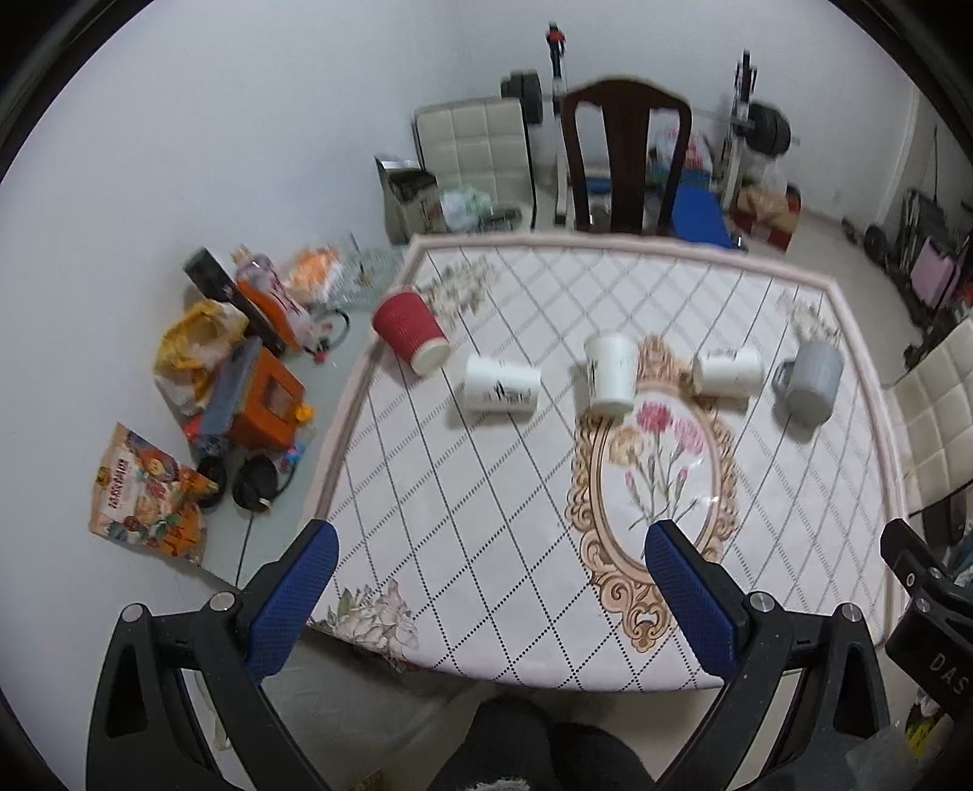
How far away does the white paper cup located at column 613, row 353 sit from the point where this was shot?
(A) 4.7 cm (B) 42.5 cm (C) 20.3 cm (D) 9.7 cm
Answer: (B)
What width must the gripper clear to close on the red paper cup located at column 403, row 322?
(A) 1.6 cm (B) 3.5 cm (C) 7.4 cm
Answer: (C)
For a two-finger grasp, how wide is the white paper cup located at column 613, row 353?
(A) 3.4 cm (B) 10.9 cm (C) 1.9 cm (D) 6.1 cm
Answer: (D)
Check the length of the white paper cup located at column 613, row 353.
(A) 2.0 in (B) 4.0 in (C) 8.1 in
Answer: (B)
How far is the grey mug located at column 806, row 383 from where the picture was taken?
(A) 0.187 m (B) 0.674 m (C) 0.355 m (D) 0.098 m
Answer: (C)
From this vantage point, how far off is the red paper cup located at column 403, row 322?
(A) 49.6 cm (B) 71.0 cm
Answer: (A)
